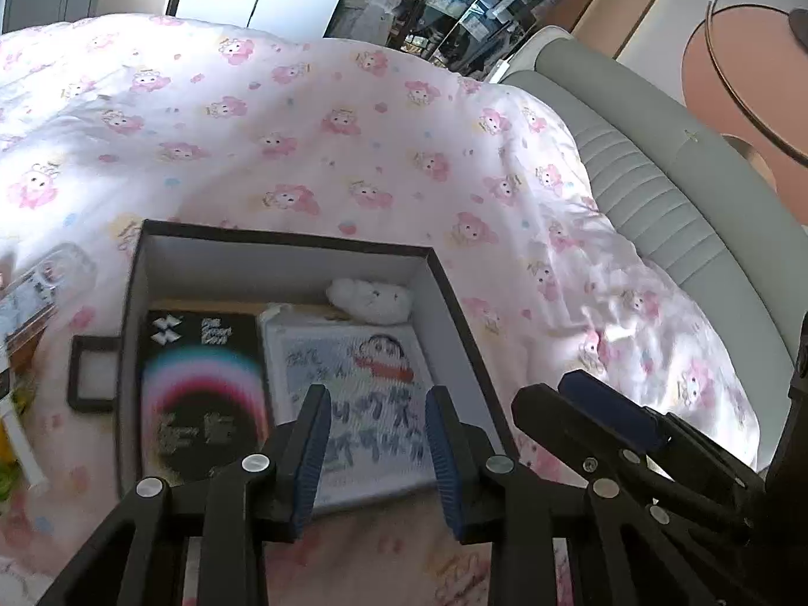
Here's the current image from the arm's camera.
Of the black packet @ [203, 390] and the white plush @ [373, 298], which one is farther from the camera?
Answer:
The white plush.
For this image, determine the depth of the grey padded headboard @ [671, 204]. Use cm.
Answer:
62.9 centimetres.
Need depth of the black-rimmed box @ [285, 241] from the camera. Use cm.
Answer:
31.6 centimetres.
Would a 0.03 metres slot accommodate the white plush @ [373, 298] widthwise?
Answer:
Nope.
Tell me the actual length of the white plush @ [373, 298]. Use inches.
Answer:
3.7 inches.
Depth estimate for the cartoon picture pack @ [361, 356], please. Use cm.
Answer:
35.0 centimetres.
